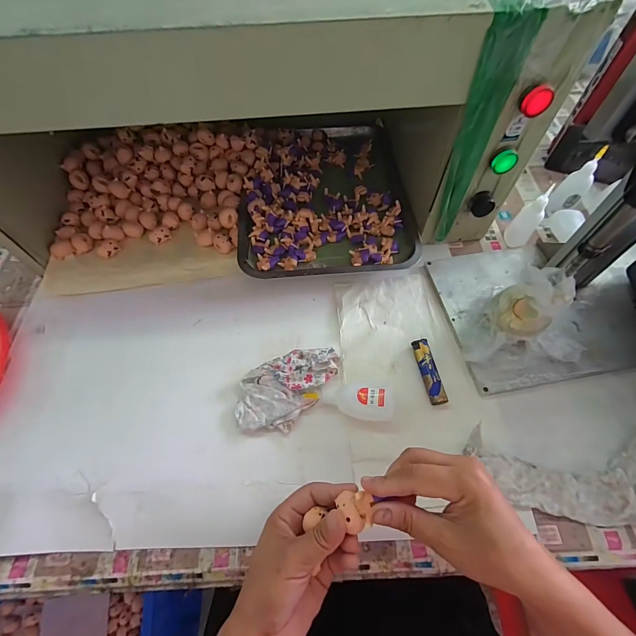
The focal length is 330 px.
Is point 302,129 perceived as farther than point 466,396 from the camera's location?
Yes

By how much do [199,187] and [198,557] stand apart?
495 mm

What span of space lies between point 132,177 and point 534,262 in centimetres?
62.7

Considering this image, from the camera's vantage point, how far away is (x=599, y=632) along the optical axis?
22.8cm

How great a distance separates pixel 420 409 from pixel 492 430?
3.15 inches

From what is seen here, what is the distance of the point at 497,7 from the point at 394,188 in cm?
27.9

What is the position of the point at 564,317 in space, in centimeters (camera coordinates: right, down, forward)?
(32.3, -0.1, 43.4)

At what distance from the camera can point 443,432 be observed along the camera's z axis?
14.69 inches

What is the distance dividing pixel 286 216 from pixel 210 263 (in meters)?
0.132

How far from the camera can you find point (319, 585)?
0.928ft

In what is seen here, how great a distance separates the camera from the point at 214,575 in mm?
319

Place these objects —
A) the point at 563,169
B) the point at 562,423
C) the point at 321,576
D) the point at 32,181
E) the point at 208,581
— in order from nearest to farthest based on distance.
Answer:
1. the point at 321,576
2. the point at 208,581
3. the point at 562,423
4. the point at 32,181
5. the point at 563,169

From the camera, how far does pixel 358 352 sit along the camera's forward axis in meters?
0.426

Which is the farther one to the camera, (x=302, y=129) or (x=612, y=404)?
(x=302, y=129)

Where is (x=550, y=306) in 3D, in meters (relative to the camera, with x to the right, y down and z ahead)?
(0.235, -0.011, 0.335)

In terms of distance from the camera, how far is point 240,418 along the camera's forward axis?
14.82 inches

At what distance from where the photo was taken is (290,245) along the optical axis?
0.481 metres

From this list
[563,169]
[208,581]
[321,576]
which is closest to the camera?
[321,576]

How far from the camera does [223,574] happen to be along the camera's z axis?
0.319 meters

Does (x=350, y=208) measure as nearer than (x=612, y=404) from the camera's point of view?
No

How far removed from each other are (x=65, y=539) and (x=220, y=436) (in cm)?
16.4

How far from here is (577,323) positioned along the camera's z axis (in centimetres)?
43.2

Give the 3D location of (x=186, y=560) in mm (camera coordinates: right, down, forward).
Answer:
(-128, 235, 322)
